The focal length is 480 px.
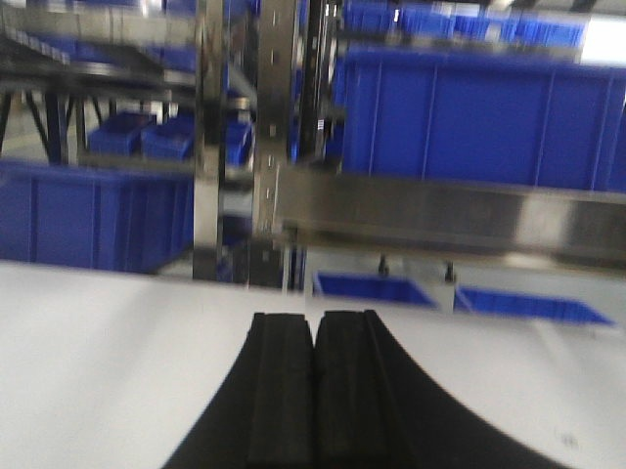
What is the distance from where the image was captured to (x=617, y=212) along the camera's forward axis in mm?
583

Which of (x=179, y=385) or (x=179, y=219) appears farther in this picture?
(x=179, y=219)

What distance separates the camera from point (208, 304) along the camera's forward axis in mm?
620

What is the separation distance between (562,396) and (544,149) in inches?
11.13

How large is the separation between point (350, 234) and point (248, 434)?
0.562 meters

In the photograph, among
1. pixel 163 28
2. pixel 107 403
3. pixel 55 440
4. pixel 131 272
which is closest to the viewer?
pixel 55 440

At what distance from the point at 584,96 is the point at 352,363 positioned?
1.963ft

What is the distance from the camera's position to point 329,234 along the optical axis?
0.635 m

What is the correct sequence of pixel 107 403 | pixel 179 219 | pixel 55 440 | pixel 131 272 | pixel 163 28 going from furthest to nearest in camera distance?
pixel 179 219, pixel 131 272, pixel 163 28, pixel 107 403, pixel 55 440

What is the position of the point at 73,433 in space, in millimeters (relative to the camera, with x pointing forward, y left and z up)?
(394, 193, -175)

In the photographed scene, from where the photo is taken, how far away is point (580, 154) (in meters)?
0.586

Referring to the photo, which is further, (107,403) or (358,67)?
(358,67)

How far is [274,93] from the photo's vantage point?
2.318ft

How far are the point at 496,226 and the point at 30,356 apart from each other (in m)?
0.535

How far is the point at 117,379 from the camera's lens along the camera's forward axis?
0.464 metres

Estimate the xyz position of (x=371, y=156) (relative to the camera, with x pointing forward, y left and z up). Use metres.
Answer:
(0.603, -0.074, 0.077)

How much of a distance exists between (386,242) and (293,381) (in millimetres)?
547

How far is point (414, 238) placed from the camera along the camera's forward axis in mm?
604

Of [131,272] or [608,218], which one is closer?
[608,218]

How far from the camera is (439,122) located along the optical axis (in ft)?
1.940

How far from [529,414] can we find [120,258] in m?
0.608

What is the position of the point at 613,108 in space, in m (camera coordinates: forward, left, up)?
(0.573, -0.355, 0.129)

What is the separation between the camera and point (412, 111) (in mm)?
592
